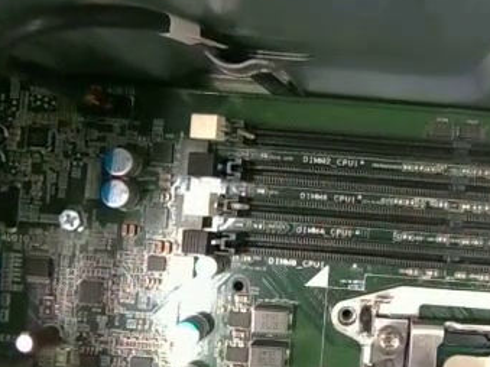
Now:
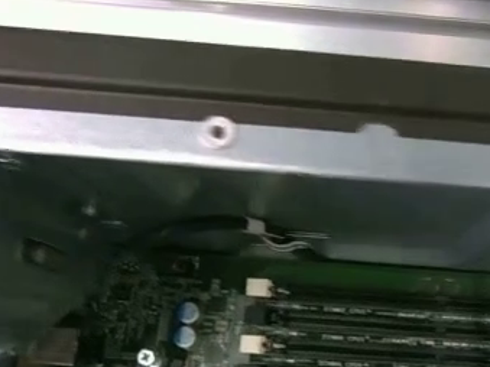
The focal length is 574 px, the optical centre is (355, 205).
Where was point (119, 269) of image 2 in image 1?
[29, 106]
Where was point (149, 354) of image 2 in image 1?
[74, 216]
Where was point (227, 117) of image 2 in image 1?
out of view
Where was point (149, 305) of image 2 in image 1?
[72, 153]
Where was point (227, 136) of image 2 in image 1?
out of view
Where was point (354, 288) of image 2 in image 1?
[343, 131]
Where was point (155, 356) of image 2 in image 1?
[82, 218]
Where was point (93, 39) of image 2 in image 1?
out of view
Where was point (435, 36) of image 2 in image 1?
out of view
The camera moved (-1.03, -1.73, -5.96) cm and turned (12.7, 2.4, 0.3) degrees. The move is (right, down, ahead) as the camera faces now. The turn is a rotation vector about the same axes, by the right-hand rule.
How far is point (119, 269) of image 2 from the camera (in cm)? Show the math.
Same point in image 1: (29, 106)
Lens distortion: small
Corrected for the turn = (29, 106) rotated by (-12.7, -2.4, -0.3) degrees = (1, 235)
Parallax in x = 1 - 119 = -118 px
Pixels from centre = 1 - 355 = -354 px
Depth = (focal length × move right - pixels from centre × move ahead) / parallax = (574 × (-1.03) - (-354) × (-5.96)) / (-118) = (-591.22 - 2109.84) / (-118) = -2701.06 / (-118) = 22.9 cm
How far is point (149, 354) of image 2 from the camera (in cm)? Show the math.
Same point in image 1: (74, 216)
Lens distortion: small
Corrected for the turn = (74, 216) rotated by (-12.7, -2.4, -0.3) degrees = (35, 349)
Parallax in x = 35 - 149 = -114 px
Pixels from centre = 35 - 355 = -320 px
Depth = (focal length × move right - pixels from centre × move ahead) / parallax = (574 × (-1.03) - (-320) × (-5.96)) / (-114) = (-591.22 - 1907.2) / (-114) = -2498.42 / (-114) = 21.9 cm
